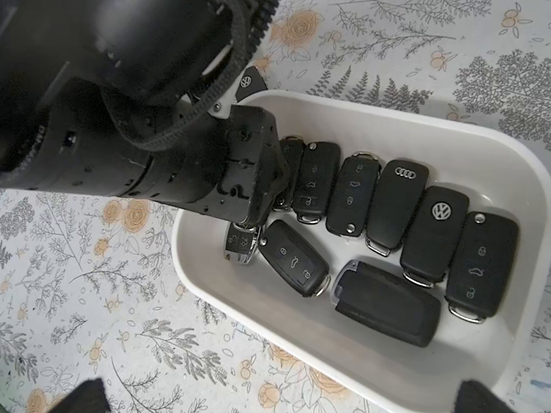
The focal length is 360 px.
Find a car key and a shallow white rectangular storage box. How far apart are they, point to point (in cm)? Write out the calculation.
Car key: at (483, 258), depth ≈ 23.9 cm
Shallow white rectangular storage box: at (408, 377), depth ≈ 24.4 cm
Offset across the image ≈ 8.9 cm
Depth offset = 24.4 - 23.9 = 0.5 cm
Straight-line distance = √(offset across the image² + depth offset²) = √(8.9² + 0.5²) = 8.9 cm
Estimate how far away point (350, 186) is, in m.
0.294
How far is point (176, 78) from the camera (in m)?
0.140
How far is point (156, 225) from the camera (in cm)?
39.4
